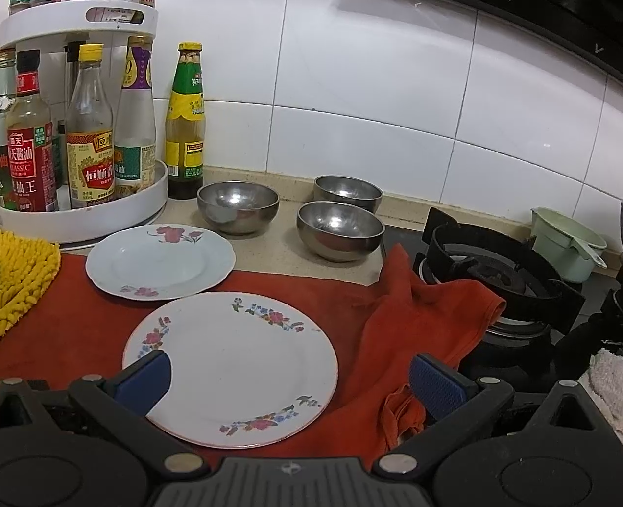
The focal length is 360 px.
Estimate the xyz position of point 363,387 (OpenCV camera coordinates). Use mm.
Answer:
(42, 106, 276)

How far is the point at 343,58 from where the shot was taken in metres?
0.55

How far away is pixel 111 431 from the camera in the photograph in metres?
0.06

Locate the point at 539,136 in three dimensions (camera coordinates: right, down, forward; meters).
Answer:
(0.441, -0.229, 0.582)

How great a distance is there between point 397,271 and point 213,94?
1.473ft

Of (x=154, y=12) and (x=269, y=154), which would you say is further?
(x=269, y=154)

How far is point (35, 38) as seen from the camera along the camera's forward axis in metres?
0.28

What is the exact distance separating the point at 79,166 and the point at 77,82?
10.7cm

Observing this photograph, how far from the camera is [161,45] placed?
21.40 inches

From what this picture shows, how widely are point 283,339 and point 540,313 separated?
0.30 metres

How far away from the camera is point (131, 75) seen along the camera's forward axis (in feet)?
1.27

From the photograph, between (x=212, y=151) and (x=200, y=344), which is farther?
(x=212, y=151)

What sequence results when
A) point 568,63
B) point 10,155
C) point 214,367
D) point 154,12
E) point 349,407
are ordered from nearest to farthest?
1. point 349,407
2. point 214,367
3. point 10,155
4. point 154,12
5. point 568,63

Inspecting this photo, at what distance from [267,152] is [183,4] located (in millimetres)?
324

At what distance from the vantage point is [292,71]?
56.8cm

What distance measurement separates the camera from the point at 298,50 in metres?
0.55

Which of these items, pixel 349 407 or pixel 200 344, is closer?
pixel 349 407

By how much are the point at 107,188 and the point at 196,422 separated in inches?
12.95

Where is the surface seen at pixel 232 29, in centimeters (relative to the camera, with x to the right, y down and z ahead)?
(-12.8, -38.7, 53.3)

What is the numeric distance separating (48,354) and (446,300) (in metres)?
0.39

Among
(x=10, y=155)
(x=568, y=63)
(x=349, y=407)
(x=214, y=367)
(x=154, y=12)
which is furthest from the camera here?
(x=568, y=63)

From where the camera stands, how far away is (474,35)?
1.680 ft

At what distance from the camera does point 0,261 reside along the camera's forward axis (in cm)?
32.7
